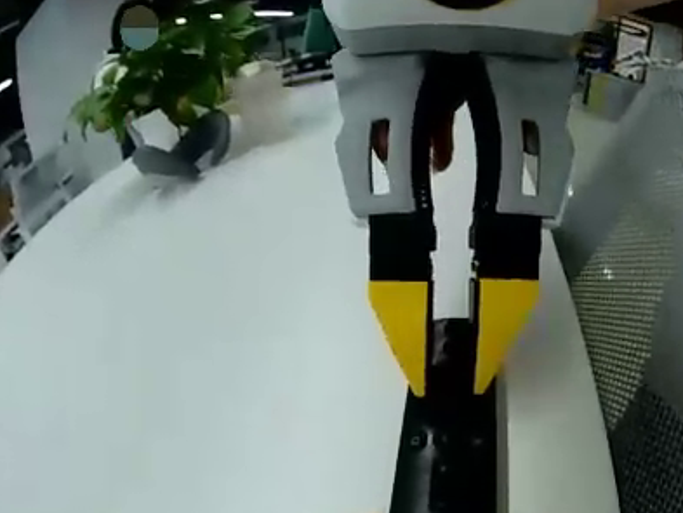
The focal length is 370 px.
estimated depth of the white table at (165, 397) (inches): 7.4
the black remote control at (442, 508) depth value (inches): 3.7
point (193, 105) depth from viewpoint (inches): 21.6
farther from camera (point (506, 386) vs point (450, 218)): point (450, 218)
sensor-to-point (244, 143) distance (inches): 23.6
dist the white table at (165, 397) to the black remote control at (442, 508) (inches): 6.5
farther object (point (146, 265) | point (523, 435)): point (146, 265)
3D dist point (193, 105) to point (523, 435) (inches): 24.9
